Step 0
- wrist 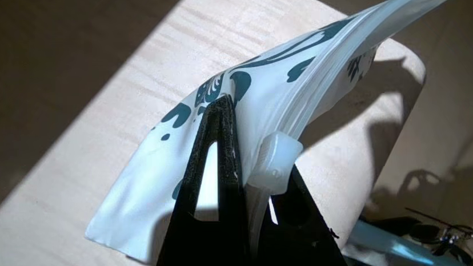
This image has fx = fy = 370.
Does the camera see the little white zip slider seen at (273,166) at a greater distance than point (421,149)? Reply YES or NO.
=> NO
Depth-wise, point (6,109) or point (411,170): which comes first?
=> Between point (6,109) and point (411,170), the one more in the foreground is point (6,109).
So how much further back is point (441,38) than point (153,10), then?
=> The offset in depth of point (441,38) relative to point (153,10) is 103.0 cm.
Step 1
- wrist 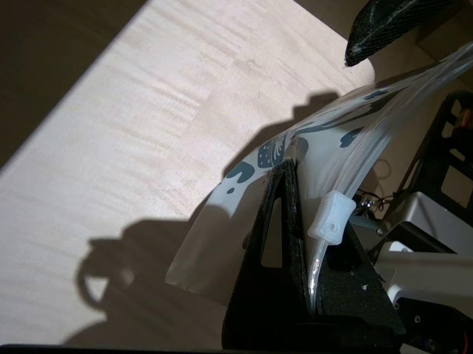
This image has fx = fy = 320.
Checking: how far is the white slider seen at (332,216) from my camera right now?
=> From the viewpoint of this photo, the white slider seen at (332,216) is 8.2 cm away.
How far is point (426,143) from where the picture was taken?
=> In camera coordinates, point (426,143) has a depth of 49.0 cm.
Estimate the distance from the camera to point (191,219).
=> Point (191,219) lies at roughly 23.8 cm from the camera.
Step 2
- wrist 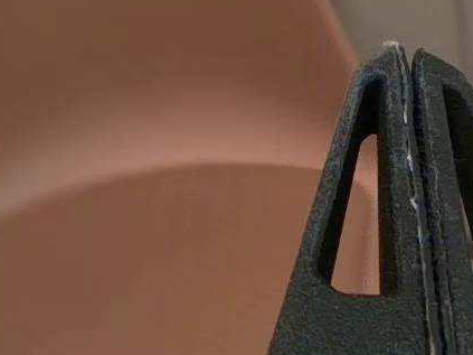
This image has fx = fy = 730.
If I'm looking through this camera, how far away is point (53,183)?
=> Seen from the camera, point (53,183) lies at a depth of 64.1 cm.
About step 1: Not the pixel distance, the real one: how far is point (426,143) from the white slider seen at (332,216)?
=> The actual distance between point (426,143) and the white slider seen at (332,216) is close to 50.0 cm.
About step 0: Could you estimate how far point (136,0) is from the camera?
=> The camera is separated from point (136,0) by 30.3 cm.
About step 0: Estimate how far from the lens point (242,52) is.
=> The distance from the camera to point (242,52) is 29.7 cm.
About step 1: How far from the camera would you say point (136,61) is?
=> The distance between the camera and point (136,61) comes out to 25.1 cm.
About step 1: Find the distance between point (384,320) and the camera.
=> The photo places point (384,320) at a depth of 7.1 cm.
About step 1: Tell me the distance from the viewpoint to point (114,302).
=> The camera is separated from point (114,302) by 21.7 cm.
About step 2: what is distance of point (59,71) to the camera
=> The distance between the camera and point (59,71) comes out to 57.7 cm.
